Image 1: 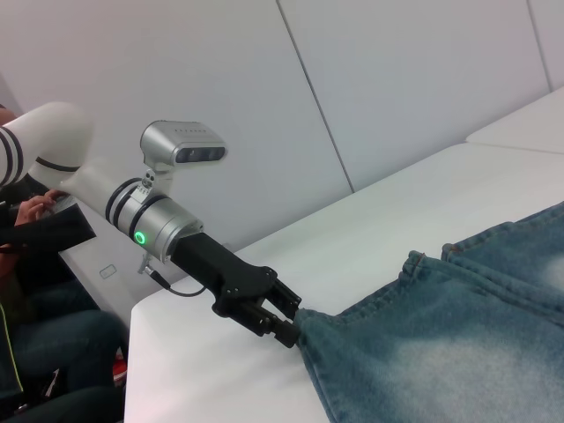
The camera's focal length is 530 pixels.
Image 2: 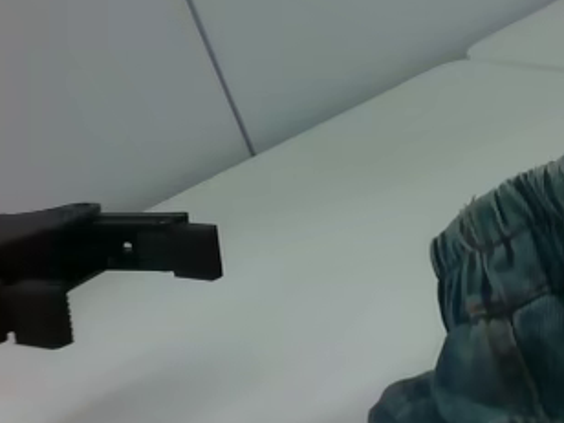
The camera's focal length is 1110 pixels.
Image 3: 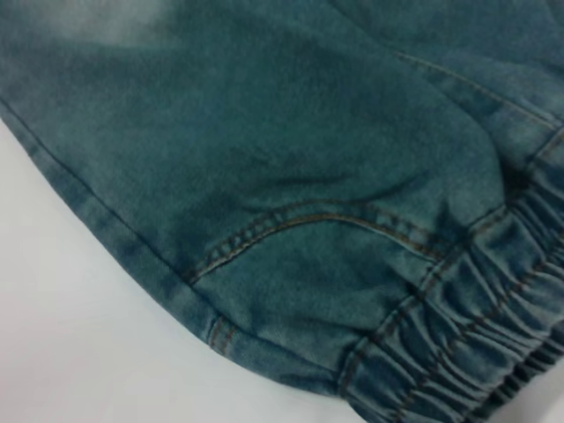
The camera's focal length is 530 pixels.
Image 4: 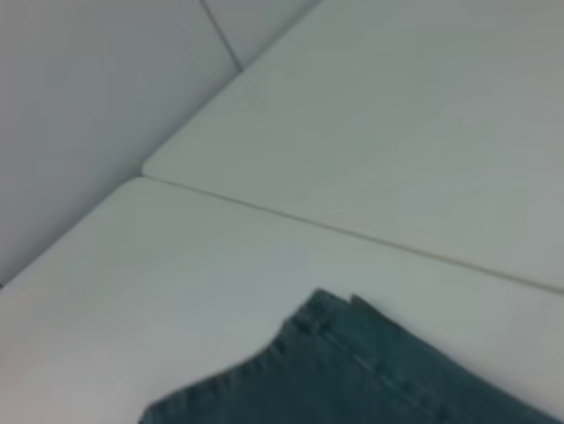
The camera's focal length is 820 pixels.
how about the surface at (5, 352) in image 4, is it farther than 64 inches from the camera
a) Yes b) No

b) No

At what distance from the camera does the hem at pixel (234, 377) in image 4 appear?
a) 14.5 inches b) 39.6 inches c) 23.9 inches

c) 23.9 inches

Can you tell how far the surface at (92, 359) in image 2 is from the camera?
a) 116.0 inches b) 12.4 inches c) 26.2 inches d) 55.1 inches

c) 26.2 inches

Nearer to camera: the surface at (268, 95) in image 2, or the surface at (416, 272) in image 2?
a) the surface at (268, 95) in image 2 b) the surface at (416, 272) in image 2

b) the surface at (416, 272) in image 2

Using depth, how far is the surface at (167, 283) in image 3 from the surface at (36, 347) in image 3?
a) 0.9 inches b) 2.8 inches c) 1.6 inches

b) 2.8 inches

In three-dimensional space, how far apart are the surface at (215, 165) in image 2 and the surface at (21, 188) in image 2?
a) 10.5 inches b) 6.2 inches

b) 6.2 inches

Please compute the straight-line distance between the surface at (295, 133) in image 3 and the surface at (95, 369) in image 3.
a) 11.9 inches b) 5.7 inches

b) 5.7 inches

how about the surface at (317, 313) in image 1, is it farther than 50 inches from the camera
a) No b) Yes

a) No

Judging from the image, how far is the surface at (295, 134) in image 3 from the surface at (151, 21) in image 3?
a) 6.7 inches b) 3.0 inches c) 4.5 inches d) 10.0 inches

c) 4.5 inches

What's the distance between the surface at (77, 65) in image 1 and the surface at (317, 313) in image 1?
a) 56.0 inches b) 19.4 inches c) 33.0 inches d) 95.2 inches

b) 19.4 inches

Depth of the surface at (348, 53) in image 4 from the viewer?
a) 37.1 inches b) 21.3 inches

a) 37.1 inches

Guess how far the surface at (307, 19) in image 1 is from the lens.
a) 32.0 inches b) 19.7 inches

a) 32.0 inches

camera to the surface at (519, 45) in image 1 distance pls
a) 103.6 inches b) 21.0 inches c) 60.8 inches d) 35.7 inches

d) 35.7 inches

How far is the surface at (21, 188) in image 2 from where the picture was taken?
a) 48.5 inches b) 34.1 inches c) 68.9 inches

b) 34.1 inches

